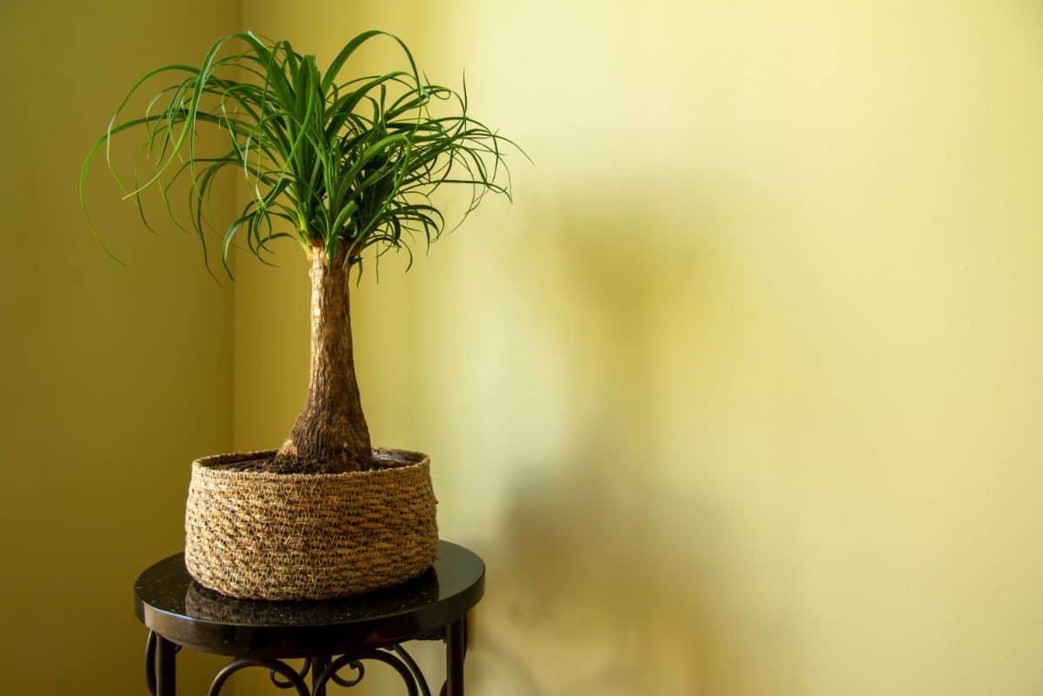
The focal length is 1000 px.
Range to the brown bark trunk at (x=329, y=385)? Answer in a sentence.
The brown bark trunk at (x=329, y=385) has a depth from the camera of 105.2 cm.
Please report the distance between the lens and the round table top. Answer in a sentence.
Judging by eye, the round table top is 92.8 cm from the camera.
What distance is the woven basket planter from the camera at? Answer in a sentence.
From the viewpoint of this photo, the woven basket planter is 95.6 cm away.
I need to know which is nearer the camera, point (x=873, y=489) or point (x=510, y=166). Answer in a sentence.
Between point (x=873, y=489) and point (x=510, y=166), the one more in the foreground is point (x=873, y=489).
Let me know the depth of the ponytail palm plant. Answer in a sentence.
The ponytail palm plant lies at roughly 101.8 cm from the camera.
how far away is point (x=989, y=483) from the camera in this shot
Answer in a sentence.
The distance from the camera to point (x=989, y=483) is 95.2 cm.
